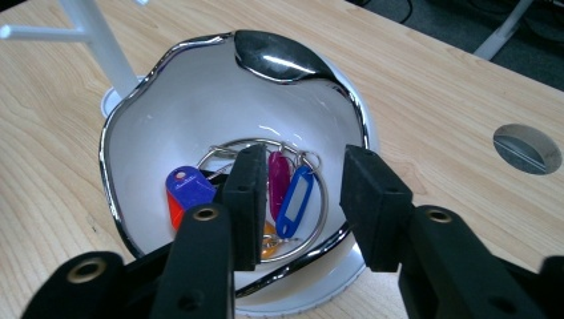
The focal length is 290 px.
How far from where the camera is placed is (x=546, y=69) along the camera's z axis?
3.943ft

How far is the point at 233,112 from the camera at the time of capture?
0.189 m

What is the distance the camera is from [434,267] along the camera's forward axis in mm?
58

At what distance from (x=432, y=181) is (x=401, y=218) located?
170 mm

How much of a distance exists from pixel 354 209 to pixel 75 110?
28.5cm

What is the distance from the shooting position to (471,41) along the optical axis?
1298 millimetres

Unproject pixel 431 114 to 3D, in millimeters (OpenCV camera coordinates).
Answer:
(132, -39, 254)

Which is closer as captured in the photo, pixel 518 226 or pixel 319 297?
pixel 319 297

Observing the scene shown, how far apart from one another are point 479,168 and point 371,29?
0.605 feet

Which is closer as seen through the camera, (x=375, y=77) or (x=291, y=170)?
(x=291, y=170)

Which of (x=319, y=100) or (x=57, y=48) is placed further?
(x=57, y=48)

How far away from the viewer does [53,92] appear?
0.915 ft

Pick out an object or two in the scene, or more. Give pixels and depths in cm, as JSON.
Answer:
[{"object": "white bowl", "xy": [200, 105], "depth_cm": 18.1}, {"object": "upright white post", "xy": [100, 40], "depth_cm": 19.3}]

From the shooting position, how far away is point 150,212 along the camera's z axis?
0.512ft

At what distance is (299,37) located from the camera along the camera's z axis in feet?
1.026

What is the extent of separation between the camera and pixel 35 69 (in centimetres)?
29.7

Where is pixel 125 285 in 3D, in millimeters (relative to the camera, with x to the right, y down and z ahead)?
(-34, 27, 62)

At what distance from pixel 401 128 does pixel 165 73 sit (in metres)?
0.189
